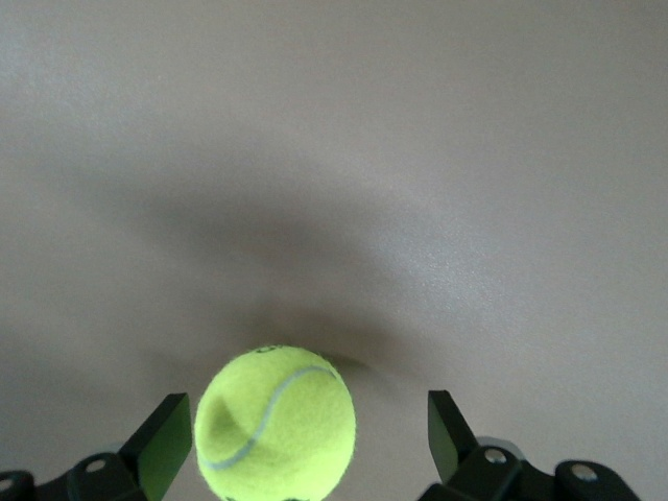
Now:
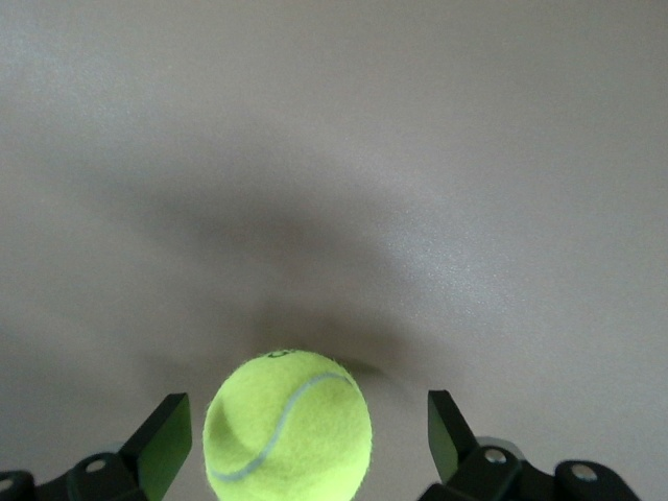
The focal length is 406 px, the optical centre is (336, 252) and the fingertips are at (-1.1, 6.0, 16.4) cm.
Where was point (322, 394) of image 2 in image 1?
[307, 386]
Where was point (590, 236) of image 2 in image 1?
[563, 233]
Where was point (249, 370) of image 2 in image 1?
[238, 364]
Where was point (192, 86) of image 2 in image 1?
[181, 95]
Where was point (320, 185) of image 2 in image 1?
[305, 188]
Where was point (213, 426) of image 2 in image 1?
[203, 417]
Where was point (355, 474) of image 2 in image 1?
[339, 461]
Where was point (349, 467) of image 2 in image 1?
[332, 454]
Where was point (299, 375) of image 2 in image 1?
[284, 368]
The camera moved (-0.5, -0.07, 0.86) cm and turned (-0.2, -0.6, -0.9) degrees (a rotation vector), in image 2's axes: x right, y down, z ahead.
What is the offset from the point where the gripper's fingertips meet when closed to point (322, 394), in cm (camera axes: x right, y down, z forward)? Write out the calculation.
In image 1: (307, 386)
Lens distortion: small
Without the rotation = (307, 386) rotated by (0.2, 0.6, 0.9) degrees = (309, 384)
Shift in x = 309 - 322 = -13 px
Pixels from centre = 309 - 336 = -27 px
Depth = (focal length × move right - pixels from centre × move ahead) / shift = (406 × (-0.5) - (-27) × 0.86) / (-13) = (-203 - (-23.22)) / (-13) = -179.78 / (-13) = 13.8 cm
Right of the camera = (x - centre x) × depth / focal length = (322 - 336) × 13.8 / 406 = -0.5 cm
Down from the camera = (y - centre y) × depth / focal length = (394 - 252) × 13.8 / 406 = 4.8 cm
From the fingertips = (right, down, depth) - fingertips = (-0.5, 4.8, 13.8) - (-1.1, 6.0, 16.4) = (0.6, -1.2, -2.6) cm
Would closing now pinch that exact spot? maybe
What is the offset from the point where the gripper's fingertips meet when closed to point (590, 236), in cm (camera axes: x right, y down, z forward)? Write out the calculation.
In image 1: (563, 233)
Lens distortion: small
Without the rotation = (563, 233) rotated by (0.2, 0.6, 0.9) degrees = (569, 235)
Shift in x = 569 - 590 = -21 px
Pixels from centre = 569 - 336 = 233 px
Depth = (focal length × move right - pixels from centre × move ahead) / shift = (406 × (-0.5) - 233 × 0.86) / (-21) = (-203 - 200.38) / (-21) = -403.38 / (-21) = 19.2 cm
Right of the camera ≈ 12.2 cm
Down from the camera ≈ -0.8 cm
From the fingertips = (right, down, depth) - fingertips = (12.2, -0.8, 19.2) - (-1.1, 6.0, 16.4) = (13.3, -6.8, 2.8) cm
Would closing now pinch that exact spot? no
